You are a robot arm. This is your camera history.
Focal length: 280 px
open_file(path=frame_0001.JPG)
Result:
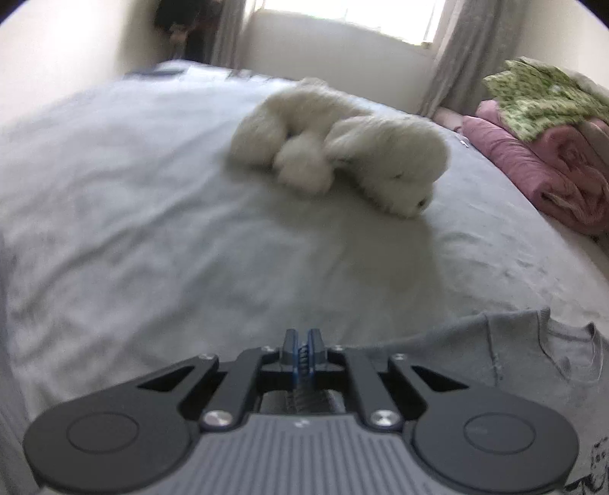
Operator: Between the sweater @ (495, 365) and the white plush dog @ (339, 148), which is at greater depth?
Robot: the white plush dog
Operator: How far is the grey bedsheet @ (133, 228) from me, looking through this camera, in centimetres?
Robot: approx. 21 centimeters
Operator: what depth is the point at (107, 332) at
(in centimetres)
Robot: approx. 14 centimeters
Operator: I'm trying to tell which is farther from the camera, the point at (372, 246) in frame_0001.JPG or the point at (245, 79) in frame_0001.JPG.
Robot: the point at (245, 79) in frame_0001.JPG
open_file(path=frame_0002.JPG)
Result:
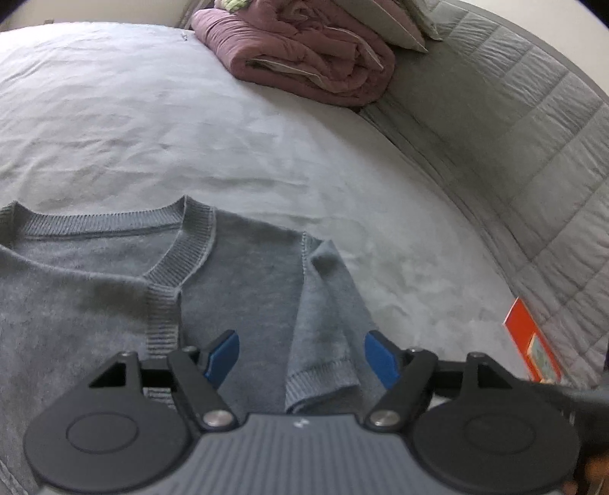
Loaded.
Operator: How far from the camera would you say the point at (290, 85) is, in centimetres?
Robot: approx. 62 centimeters
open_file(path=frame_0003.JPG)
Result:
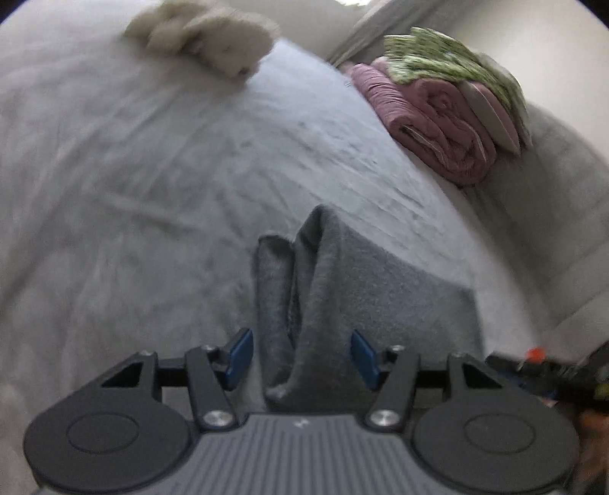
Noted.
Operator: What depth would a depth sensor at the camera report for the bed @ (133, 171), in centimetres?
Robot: approx. 18 centimeters
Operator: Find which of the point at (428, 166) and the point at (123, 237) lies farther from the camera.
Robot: the point at (428, 166)
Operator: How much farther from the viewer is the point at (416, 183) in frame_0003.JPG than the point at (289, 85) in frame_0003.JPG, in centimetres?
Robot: approx. 9 centimeters
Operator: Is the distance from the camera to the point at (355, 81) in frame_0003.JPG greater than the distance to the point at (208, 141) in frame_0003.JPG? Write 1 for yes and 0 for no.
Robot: 1
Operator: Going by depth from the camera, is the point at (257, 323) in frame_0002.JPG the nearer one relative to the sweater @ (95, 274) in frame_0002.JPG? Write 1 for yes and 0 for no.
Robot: 0
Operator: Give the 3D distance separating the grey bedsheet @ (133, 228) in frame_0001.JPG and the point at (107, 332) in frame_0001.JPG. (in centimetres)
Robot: approx. 10 centimeters
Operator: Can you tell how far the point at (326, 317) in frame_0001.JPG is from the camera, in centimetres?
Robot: approx. 20 centimeters
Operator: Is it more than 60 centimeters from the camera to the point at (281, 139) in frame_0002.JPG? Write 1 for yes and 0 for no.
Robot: 0
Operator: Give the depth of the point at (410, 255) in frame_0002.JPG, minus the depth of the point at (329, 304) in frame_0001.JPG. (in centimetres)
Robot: 16 centimeters
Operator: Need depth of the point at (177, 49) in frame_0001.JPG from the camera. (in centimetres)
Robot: approx. 144 centimeters
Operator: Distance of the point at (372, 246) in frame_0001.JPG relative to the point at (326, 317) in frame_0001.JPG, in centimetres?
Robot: approx. 11 centimeters
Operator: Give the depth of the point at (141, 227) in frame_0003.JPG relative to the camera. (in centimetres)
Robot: approx. 16 centimeters
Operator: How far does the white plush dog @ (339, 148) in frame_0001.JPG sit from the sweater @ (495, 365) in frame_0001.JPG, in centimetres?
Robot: approx. 26 centimeters
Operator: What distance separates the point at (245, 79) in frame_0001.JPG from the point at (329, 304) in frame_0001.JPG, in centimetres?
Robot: approx. 112 centimeters
